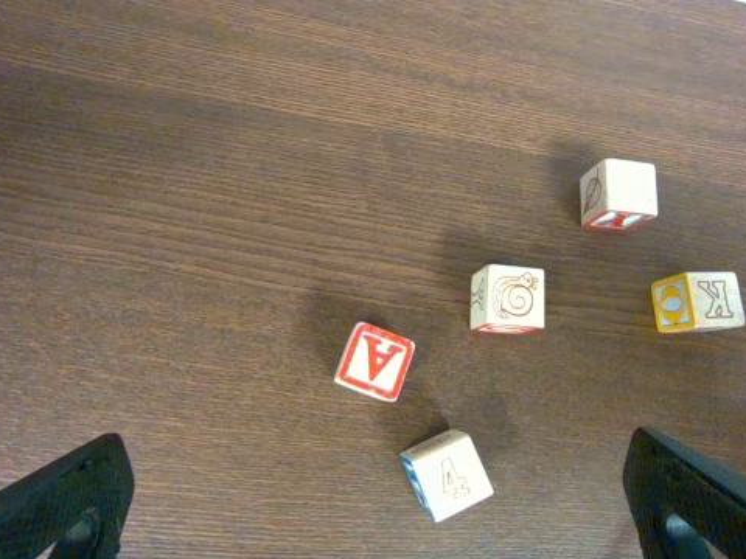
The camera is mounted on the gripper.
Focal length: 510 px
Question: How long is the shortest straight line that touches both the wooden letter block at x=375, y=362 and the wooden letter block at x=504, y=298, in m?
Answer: 0.04 m

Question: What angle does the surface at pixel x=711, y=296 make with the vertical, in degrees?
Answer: 87 degrees

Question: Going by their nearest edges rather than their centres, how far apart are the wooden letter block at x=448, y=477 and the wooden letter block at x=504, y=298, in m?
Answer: 0.05 m

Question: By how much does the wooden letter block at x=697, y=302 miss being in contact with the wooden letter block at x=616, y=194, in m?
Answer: 0.03 m

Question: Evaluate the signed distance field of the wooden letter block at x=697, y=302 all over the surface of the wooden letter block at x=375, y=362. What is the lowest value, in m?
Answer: 0.15 m

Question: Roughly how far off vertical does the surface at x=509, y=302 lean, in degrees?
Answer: 85 degrees

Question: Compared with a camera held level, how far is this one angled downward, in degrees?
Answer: 75 degrees

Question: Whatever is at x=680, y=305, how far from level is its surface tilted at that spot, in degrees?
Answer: 88 degrees

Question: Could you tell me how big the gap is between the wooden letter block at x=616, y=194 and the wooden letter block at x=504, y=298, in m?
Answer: 0.05 m

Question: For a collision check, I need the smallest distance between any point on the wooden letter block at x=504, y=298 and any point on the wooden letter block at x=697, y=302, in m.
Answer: 0.08 m

